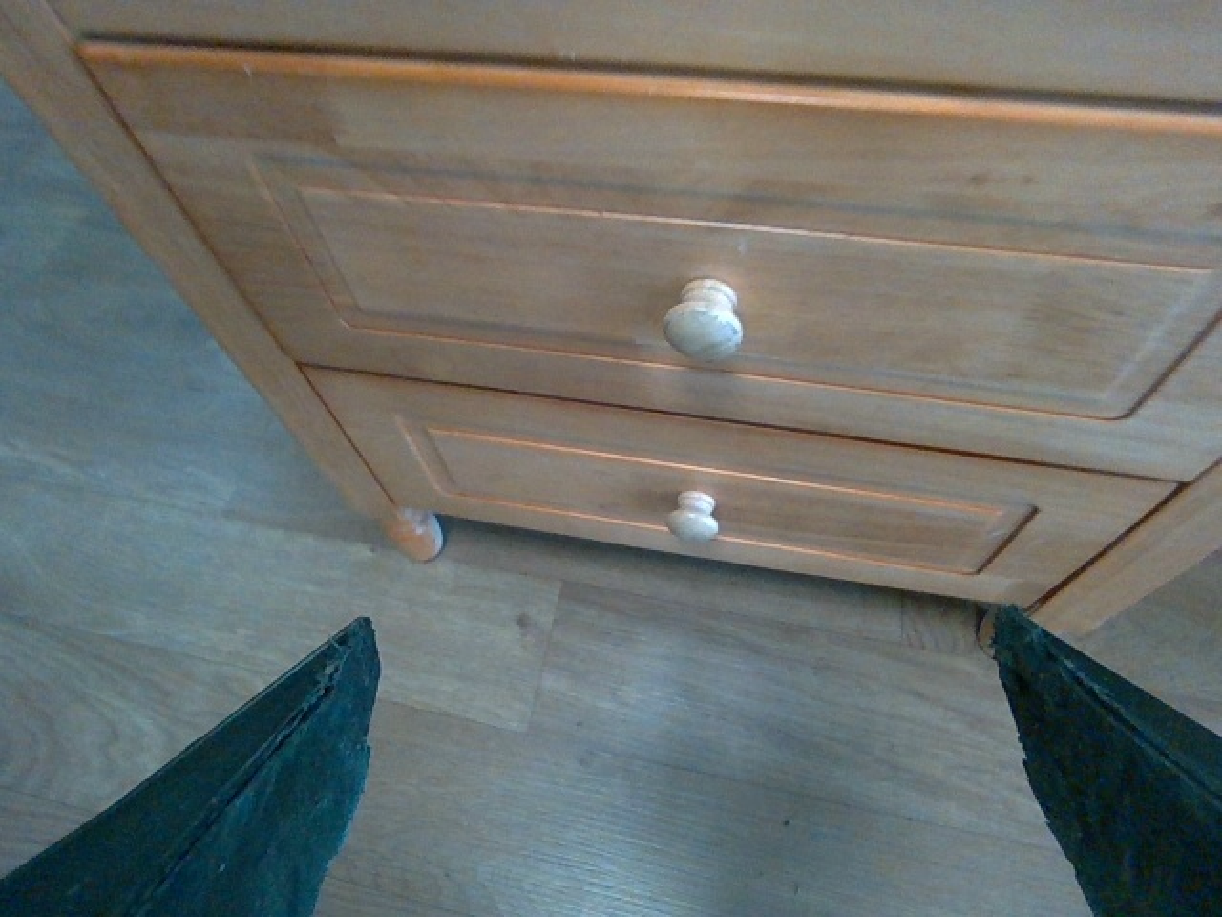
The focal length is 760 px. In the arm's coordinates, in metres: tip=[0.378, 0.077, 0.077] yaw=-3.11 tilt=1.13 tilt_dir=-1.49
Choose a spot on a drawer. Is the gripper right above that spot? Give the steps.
Drawer: pixel (575, 258)
Going straight down, the gripper lands at: (686, 907)
Gap right in the picture ≈ -0.026 m
Gap up in the picture ≈ 0.157 m
Picture right, in the arm's axes = (cos(yaw), sin(yaw)) = (cos(-3.11), sin(-3.11)) = (-1.000, -0.032)
Picture up, in the arm's axes = (-sin(yaw), cos(yaw)) = (0.032, -1.000)
Move = gap right × picture right + gap up × picture up = -0.026 × (-1.000, -0.032) + 0.157 × (0.032, -1.000) = (0.031, -0.156) m
New position = tip + move = (0.378, 0.077) + (0.031, -0.156) = (0.409, -0.079) m
Distance to move = √(0.031² + (-0.156)²) = 0.159 m
Lined up (within 0.02 m)? 0.159 ≥ 0.02, so no
